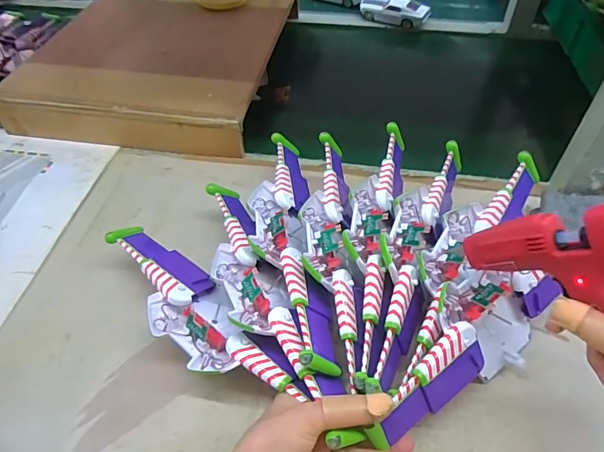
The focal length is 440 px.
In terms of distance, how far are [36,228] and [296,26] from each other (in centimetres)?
60.4

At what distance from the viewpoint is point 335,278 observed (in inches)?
15.58

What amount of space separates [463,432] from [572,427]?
10.2cm

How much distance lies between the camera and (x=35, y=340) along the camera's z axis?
0.440 m

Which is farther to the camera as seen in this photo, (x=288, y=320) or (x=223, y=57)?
(x=223, y=57)

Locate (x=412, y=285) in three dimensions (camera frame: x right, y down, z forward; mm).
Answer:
(97, 52, 388)

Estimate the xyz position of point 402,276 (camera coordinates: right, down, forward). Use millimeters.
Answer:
(88, 44, 384)

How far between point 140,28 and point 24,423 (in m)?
0.639

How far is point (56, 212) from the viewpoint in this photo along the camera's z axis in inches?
21.61

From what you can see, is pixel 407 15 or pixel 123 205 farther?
pixel 407 15

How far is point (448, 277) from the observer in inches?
16.01

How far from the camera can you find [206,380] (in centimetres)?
40.5

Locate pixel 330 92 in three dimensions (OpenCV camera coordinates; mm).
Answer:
(59, -273, 905)

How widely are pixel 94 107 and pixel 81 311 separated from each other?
0.928ft

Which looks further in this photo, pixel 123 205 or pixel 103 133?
pixel 103 133

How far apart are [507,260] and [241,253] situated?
0.758 feet

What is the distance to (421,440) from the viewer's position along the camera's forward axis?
37.1cm

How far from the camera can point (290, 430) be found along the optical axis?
0.311 meters

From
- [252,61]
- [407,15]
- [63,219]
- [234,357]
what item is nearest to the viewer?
[234,357]

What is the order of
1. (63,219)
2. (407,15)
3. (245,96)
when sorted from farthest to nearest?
(407,15)
(245,96)
(63,219)

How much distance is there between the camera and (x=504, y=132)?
929 millimetres

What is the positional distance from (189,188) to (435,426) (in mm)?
392

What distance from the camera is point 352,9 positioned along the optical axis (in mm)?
907
